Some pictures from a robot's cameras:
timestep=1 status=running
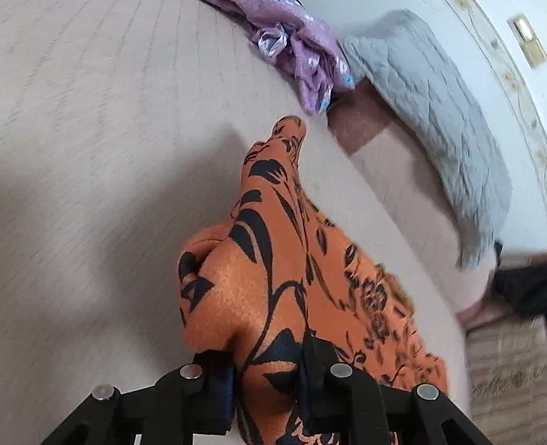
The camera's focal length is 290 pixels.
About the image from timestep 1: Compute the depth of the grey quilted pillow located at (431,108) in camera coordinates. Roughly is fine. About 49 cm from the camera.
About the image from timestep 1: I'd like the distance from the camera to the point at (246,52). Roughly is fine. Somewhere near 44 cm.
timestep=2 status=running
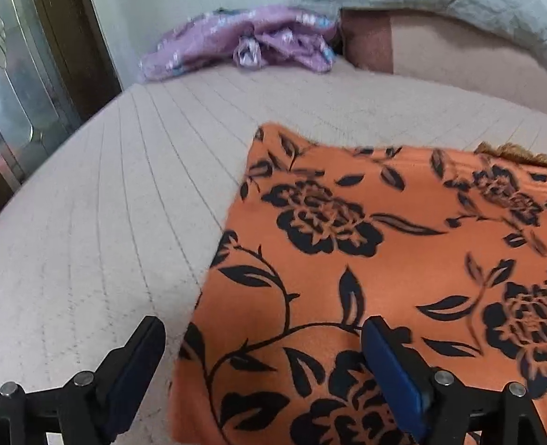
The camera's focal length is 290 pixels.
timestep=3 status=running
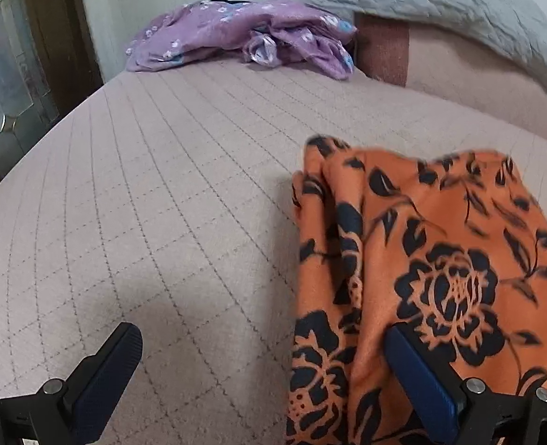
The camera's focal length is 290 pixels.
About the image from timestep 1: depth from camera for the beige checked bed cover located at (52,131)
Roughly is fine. About 15 cm from the camera.
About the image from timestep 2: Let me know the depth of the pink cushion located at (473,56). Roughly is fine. 41 cm or so.
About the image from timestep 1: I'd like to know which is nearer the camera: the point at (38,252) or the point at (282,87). Should be the point at (38,252).
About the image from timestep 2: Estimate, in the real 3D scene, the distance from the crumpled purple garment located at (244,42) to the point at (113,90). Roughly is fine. About 73 cm, straight-line.
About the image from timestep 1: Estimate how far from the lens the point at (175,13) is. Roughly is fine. About 34 cm from the camera.
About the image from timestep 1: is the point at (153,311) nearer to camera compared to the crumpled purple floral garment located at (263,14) Yes.
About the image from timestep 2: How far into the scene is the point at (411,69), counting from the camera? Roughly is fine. About 49 cm.
